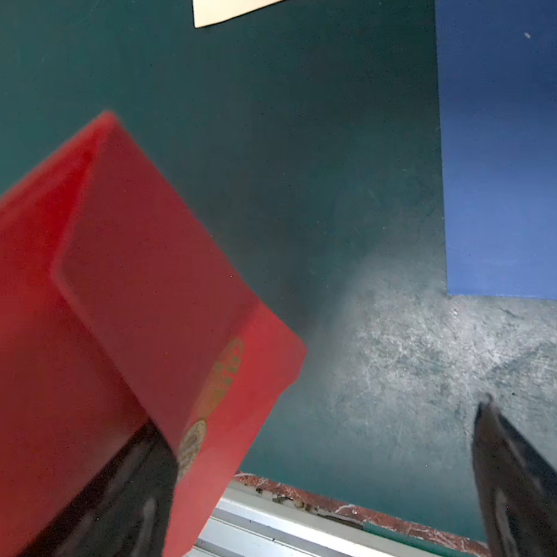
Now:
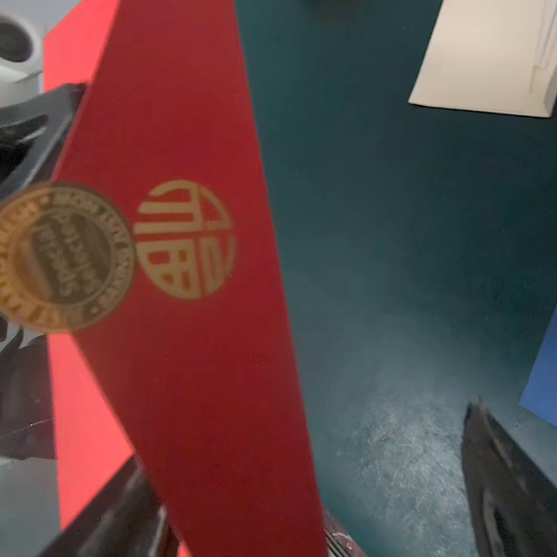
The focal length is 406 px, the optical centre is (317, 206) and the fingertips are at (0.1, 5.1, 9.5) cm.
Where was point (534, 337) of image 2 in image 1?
[435, 220]
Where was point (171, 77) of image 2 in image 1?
out of view
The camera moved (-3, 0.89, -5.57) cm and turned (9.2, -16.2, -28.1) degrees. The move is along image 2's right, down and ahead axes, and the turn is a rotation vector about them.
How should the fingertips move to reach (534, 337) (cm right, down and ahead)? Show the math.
In image 1: (435, 220)
Lens distortion: small, but non-square pixels can throw off triangulation
Depth: about 24.5 cm
Right of the camera: about 13.1 cm
Down from the camera: about 7.4 cm
From the fingertips = (right, down, depth) - fingertips = (13.1, 7.4, 24.5) - (0.1, 5.1, 9.5) = (13.0, 2.3, 15.0) cm
Between the fingers? no
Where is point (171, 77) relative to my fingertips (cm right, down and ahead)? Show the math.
In image 1: out of view, so can't triangulate
Depth: about 8.5 cm
Right of the camera: about -3.1 cm
Down from the camera: about -2.5 cm
From the fingertips = (right, down, depth) - fingertips = (-3.1, -2.5, 8.5) - (0.1, 5.1, 9.5) = (-3.2, -7.6, -1.0) cm
Between the fingers? no
